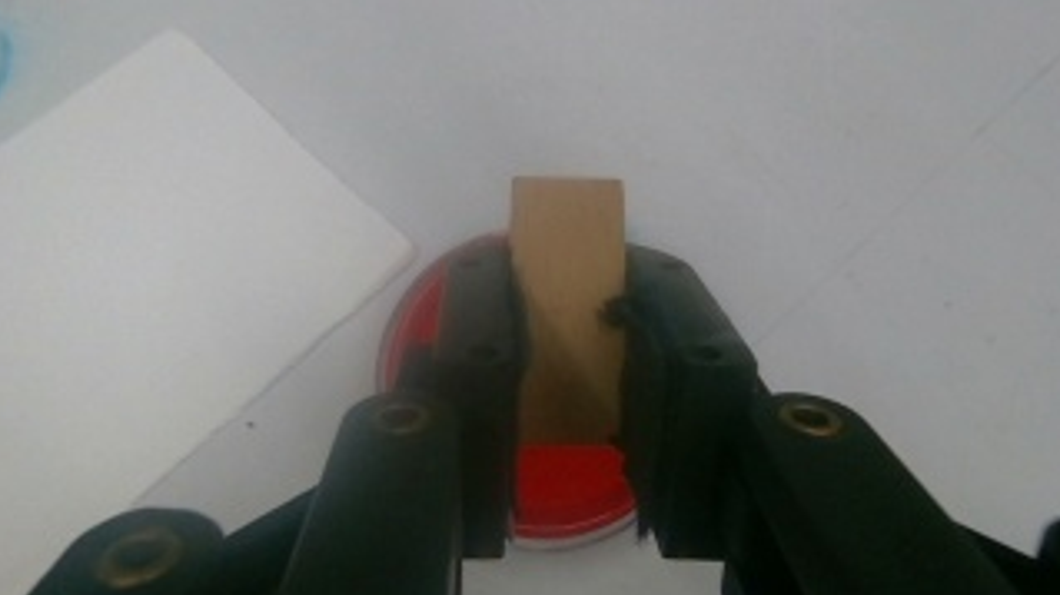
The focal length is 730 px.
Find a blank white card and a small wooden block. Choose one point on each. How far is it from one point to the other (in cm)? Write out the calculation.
Blank white card: pixel (71, 310), depth ≈ 18.8 cm
Small wooden block: pixel (566, 211), depth ≈ 9.4 cm
Gap across the image ≈ 12.2 cm
Depth gap = 18.8 - 9.4 = 9.4 cm
Straight-line distance = √(gap across the image² + depth gap²) = √(12.2² + 9.4²) = 15.4 cm
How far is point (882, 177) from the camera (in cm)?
21.8
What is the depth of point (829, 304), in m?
0.203
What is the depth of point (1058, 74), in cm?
23.6
